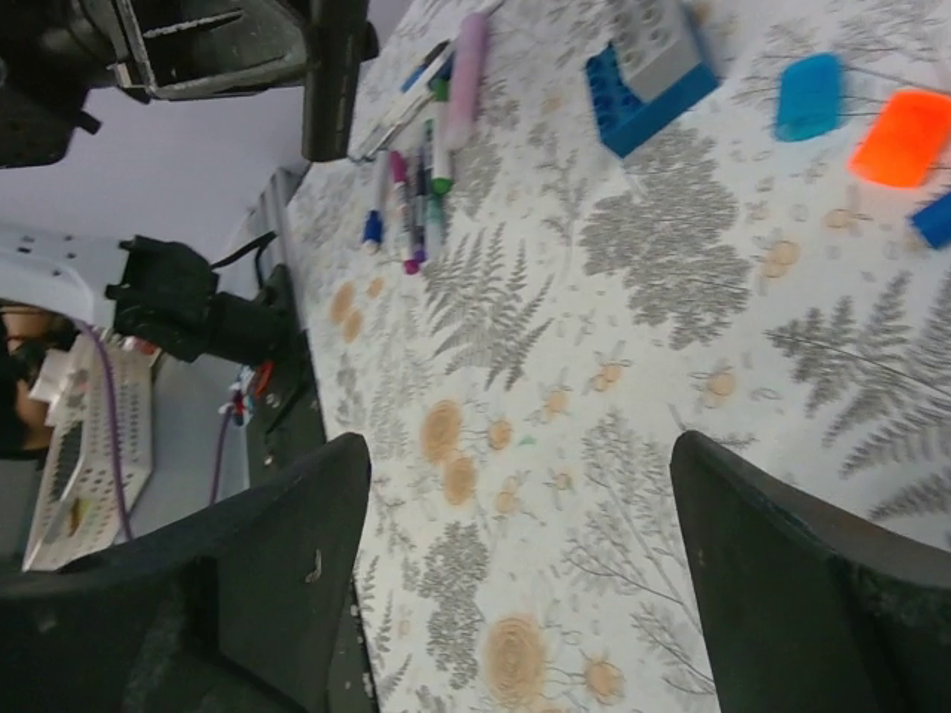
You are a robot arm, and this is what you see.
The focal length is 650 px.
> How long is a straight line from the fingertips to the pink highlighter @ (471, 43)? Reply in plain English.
Straight-line range from the fingertips to the pink highlighter @ (471, 43): 44.4 centimeters.
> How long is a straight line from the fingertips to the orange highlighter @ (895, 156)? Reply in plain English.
Straight-line range from the fingertips to the orange highlighter @ (895, 156): 18.7 centimeters.
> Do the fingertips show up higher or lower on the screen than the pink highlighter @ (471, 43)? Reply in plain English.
In the camera image, the fingertips appear lower than the pink highlighter @ (471, 43).
